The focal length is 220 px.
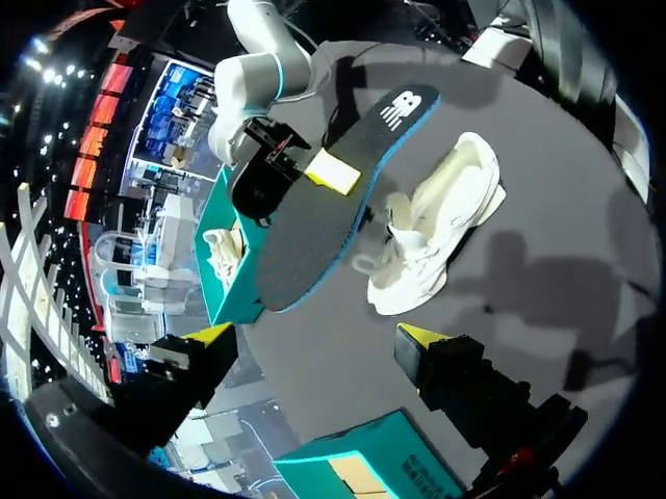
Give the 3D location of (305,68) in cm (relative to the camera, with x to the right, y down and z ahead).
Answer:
(-3.4, -31.1, 28.3)

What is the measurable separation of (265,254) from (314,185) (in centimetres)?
7.7

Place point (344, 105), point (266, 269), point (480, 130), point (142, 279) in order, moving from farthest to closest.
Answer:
point (142, 279) → point (344, 105) → point (480, 130) → point (266, 269)

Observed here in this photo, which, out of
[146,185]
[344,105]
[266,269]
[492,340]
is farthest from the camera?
[146,185]

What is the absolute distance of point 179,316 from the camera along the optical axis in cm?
395.8

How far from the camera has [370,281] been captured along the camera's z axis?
334 millimetres

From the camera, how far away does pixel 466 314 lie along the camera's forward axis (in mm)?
272

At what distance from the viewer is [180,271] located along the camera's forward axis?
4020 millimetres

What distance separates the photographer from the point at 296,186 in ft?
0.667

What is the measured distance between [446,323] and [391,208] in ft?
0.686

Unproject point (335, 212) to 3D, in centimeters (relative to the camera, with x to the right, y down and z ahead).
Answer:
(0.8, -2.8, 16.6)

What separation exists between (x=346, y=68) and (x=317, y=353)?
31.31 inches

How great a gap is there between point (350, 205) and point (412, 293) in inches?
7.53

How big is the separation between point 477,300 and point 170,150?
6291mm

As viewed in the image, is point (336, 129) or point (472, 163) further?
point (336, 129)

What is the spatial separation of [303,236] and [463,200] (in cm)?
18.5

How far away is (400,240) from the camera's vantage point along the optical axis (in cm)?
20.7

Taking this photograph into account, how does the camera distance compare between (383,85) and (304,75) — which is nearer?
(304,75)

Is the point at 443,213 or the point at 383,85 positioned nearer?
the point at 443,213

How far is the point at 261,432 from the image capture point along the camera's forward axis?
2.195 m

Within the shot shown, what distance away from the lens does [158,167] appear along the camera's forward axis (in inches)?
163.03

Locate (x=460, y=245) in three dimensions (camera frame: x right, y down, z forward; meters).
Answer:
(0.206, -0.005, 0.292)

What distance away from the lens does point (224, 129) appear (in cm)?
28.1
